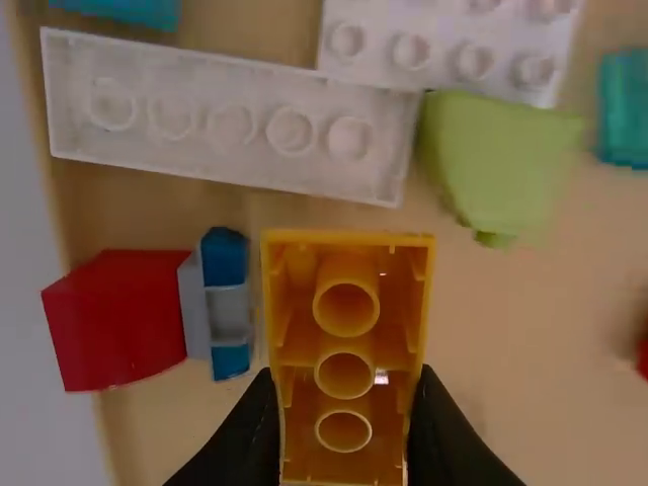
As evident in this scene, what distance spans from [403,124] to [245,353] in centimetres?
8.6

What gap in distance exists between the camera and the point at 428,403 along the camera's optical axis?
7.2cm

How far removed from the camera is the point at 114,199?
0.13 m

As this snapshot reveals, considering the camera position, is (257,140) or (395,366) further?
(257,140)

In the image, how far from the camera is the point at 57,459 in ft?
0.55

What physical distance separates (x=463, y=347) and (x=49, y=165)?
0.15m

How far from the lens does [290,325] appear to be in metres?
0.09

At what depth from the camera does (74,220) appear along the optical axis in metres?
0.13

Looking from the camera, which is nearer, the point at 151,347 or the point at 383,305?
the point at 383,305

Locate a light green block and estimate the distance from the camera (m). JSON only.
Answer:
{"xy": [501, 156], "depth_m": 0.089}

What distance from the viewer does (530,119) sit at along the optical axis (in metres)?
0.09

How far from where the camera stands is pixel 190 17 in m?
0.11

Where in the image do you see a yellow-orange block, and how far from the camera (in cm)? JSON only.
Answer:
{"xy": [344, 349], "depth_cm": 8.2}

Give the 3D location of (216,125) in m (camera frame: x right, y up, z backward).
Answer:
(-0.032, 0.033, -0.108)

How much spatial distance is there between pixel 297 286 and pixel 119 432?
4.99 inches

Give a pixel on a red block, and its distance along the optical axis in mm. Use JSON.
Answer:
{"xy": [116, 319], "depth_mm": 112}

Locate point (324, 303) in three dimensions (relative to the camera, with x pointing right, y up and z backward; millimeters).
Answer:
(-2, -12, -83)

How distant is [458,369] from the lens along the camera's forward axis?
0.487 ft

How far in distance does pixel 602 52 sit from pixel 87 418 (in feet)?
0.73

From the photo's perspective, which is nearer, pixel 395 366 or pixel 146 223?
pixel 395 366
